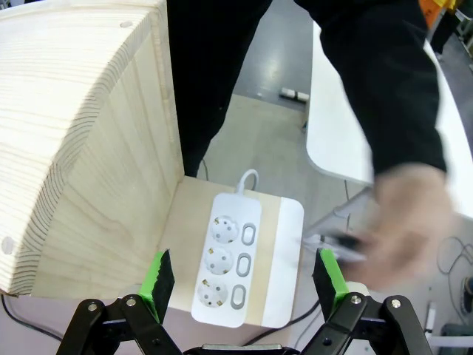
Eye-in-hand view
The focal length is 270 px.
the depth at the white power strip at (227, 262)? ~13.2 in
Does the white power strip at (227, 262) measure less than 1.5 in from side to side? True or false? false
